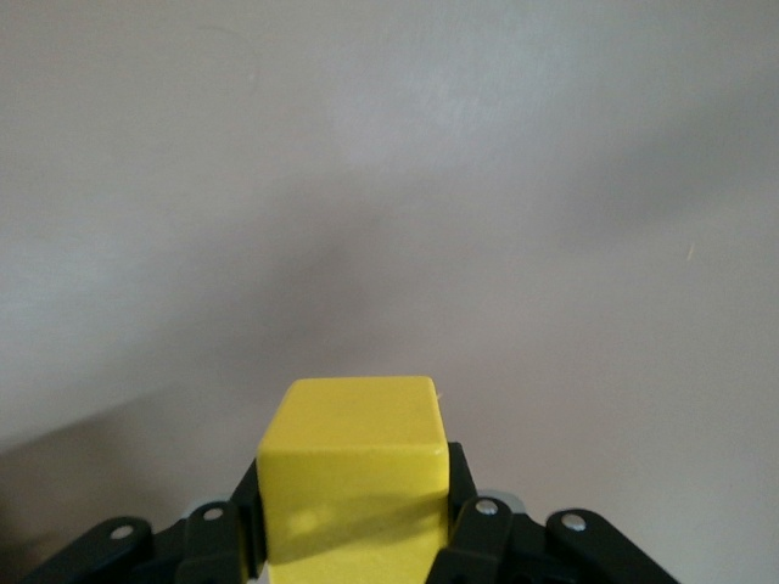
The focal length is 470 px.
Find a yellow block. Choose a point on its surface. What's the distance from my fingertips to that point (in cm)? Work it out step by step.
Where the fingertips would meet: pixel (361, 465), depth ≈ 16.4 cm
Yellow block: pixel (353, 455), depth ≈ 12.6 cm
Forward = object depth - fingertip depth = 12.6 - 16.4 = -3.8 cm
Right of the fingertips ≈ 0.0 cm
Down from the fingertips ≈ -1.7 cm
Distance = sqrt(forward^2 + right^2 + down^2) = sqrt((-3.8)^2 + 0.0^2 + (-1.7)^2) = 4.2 cm
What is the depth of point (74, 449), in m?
0.431
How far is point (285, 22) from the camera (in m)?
0.336
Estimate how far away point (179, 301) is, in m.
0.393
